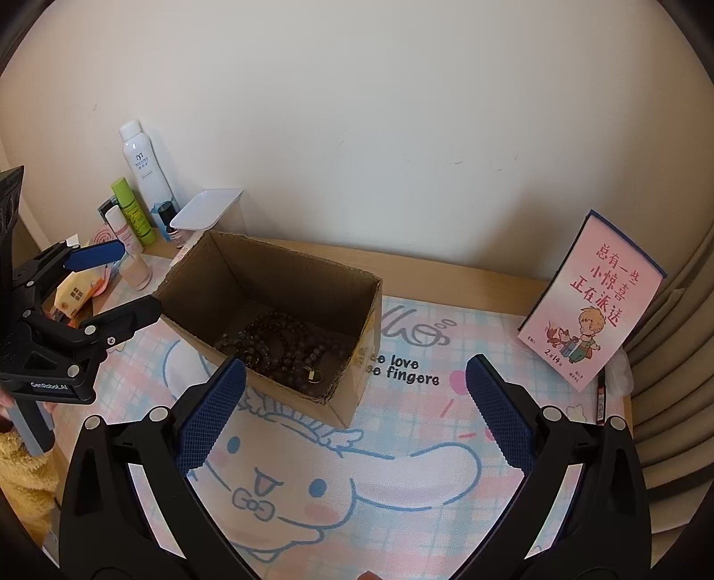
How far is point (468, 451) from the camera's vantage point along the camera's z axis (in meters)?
0.20

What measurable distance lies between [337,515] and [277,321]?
0.683ft

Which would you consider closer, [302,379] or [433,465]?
[433,465]

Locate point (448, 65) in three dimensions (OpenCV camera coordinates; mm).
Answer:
(89, -207, 190)

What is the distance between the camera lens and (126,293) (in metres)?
0.35

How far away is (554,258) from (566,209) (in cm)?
8.0

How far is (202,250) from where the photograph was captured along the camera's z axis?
0.23 meters

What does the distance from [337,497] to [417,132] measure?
36.0 centimetres

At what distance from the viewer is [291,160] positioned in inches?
12.52

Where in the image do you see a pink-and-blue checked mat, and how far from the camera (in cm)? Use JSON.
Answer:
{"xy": [401, 468], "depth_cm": 19.8}

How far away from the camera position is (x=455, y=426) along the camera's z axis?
0.22m

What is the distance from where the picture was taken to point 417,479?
190 millimetres

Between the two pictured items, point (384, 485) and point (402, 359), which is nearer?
point (384, 485)

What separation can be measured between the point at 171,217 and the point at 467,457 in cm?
51.4

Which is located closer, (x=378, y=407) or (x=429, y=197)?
(x=378, y=407)

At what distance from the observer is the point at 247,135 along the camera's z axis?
30.0cm

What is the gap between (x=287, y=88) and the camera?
0.800 feet

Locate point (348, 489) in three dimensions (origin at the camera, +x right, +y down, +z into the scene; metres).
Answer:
(-0.006, 0.180, 0.188)
